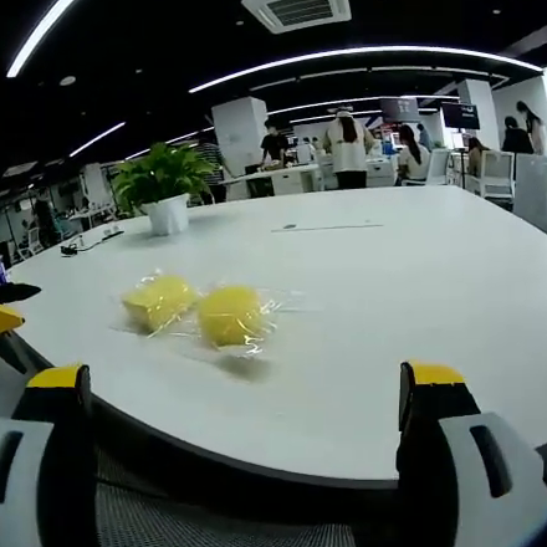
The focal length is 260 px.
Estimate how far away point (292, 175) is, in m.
3.220
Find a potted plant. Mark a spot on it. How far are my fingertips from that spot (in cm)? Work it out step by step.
Where the fingertips would meet: pixel (267, 359), depth ≈ 12.8 cm
Potted plant: pixel (159, 182), depth ≈ 81.9 cm
Ahead = object depth - fingertip depth = 81.9 - 12.8 = 69.1 cm
Right of the fingertips ≈ -29.6 cm
Down from the fingertips ≈ -29.0 cm
Distance = √(ahead² + right² + down²) = √(69.1² + (-29.6)² + (-29.0)²) = 80.6 cm
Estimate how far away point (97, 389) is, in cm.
23.6
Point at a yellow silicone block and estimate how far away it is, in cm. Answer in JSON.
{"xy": [231, 318], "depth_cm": 27.9}
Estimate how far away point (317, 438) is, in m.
0.156
